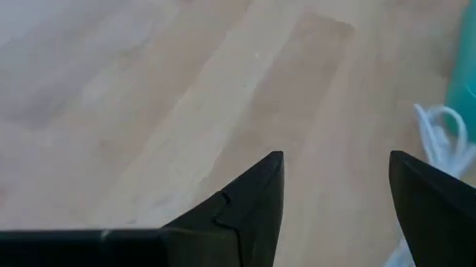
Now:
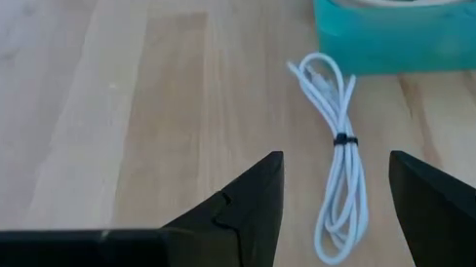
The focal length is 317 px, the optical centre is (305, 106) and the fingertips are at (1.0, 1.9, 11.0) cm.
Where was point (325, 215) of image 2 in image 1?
[395, 263]
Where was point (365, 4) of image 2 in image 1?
out of view
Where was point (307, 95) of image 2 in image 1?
[424, 141]
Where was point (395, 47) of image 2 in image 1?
out of view
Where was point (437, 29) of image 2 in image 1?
out of view
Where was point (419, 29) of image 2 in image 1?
out of view
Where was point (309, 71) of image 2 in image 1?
[434, 121]
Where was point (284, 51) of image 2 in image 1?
[413, 93]
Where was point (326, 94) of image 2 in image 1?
[442, 148]
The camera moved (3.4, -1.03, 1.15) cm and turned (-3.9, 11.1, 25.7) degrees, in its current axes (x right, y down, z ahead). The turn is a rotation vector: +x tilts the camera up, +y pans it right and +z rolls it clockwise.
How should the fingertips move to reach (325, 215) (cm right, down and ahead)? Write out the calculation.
Match in image 1: (395, 263)
Lens distortion: small
Without the rotation = (395, 263) rotated by (3.9, -11.1, -25.7) degrees = (381, 194)
Shift in x = 381 - 325 = 56 px
Pixels from centre = 381 - 305 = 76 px
Depth = (focal length * move right - pixels from centre * move ahead) / shift = (317 * 3.4 - 76 * 1.15) / 56 = (1077.8 - 87.4) / 56 = 990.4 / 56 = 17.7 cm
Right of the camera = (x - centre x) * depth / focal length = (325 - 305) * 17.7 / 317 = 1.1 cm
Down from the camera = (y - centre y) * depth / focal length = (215 - 106) * 17.7 / 317 = 6.1 cm
From the fingertips = (right, down, depth) - fingertips = (1.1, 6.1, 17.7) - (1.0, 1.9, 11.0) = (0.1, 4.2, 6.7) cm
Between the fingers? no
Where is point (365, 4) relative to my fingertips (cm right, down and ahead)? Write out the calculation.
Match in image 1: out of view, so can't triangulate
Estimated depth ≈ 20.5 cm
Right of the camera = (x - centre x) * depth / focal length = (365 - 305) * 20.5 / 317 = 3.9 cm
Down from the camera = (y - centre y) * depth / focal length = (4 - 106) * 20.5 / 317 = -6.6 cm
From the fingertips = (right, down, depth) - fingertips = (3.9, -6.6, 20.5) - (1.0, 1.9, 11.0) = (2.9, -8.5, 9.5) cm
Between the fingers? no
